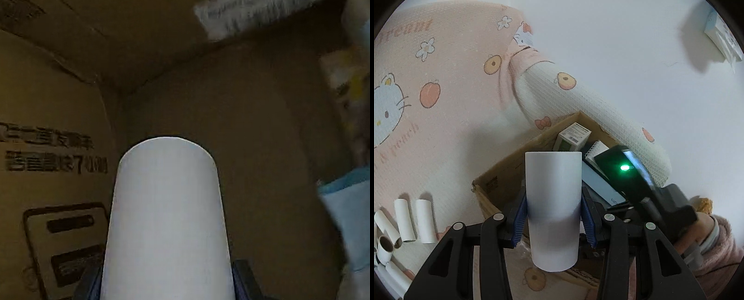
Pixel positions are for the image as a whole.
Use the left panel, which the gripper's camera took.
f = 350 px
The spot at (66, 283) has a depth from the camera of 156 millimeters.
The estimated distance from the spot at (151, 287) to the spot at (150, 189) is 37 millimeters.
From the look of it, the spot at (4, 25) is 158 millimeters from the camera.
In camera coordinates, the spot at (147, 99) has a depth of 253 millimeters.
